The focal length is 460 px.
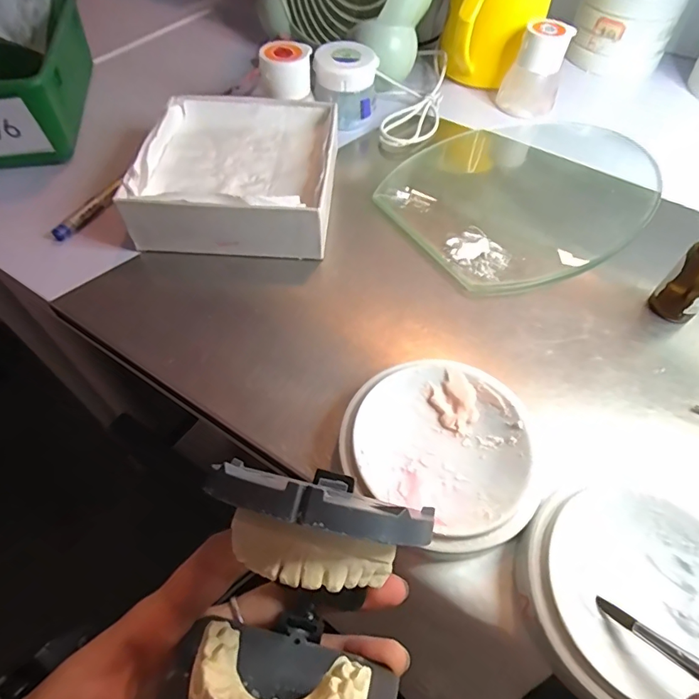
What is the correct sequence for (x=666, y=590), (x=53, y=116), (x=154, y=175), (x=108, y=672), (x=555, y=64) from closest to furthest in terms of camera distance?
(x=108, y=672)
(x=666, y=590)
(x=154, y=175)
(x=53, y=116)
(x=555, y=64)

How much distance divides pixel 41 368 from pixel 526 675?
1.320 metres

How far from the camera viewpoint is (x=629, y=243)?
1.037ft

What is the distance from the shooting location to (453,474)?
0.687ft

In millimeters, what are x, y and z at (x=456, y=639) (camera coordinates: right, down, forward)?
(47, 128, 202)

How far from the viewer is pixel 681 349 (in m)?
0.270

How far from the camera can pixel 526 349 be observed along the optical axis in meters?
0.263

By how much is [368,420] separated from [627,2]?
482 millimetres

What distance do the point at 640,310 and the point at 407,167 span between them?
0.192 metres

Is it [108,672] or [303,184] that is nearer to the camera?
[108,672]

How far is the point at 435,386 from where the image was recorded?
22.9 centimetres

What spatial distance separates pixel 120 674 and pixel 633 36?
598 mm

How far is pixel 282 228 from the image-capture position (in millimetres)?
281

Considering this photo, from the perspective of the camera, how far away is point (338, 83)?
1.185ft

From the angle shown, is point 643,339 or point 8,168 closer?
point 643,339

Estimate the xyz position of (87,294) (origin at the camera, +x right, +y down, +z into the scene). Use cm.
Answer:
(-16.3, -3.4, 28.6)

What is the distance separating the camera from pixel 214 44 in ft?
1.619

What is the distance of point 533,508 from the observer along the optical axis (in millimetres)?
196

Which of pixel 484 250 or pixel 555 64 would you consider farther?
pixel 555 64

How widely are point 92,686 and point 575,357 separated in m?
0.260

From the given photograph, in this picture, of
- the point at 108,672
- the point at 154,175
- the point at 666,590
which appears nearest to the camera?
the point at 108,672

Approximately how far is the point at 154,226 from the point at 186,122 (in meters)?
0.108

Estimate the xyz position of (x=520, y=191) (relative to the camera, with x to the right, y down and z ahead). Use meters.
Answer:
(0.131, -0.121, 0.352)
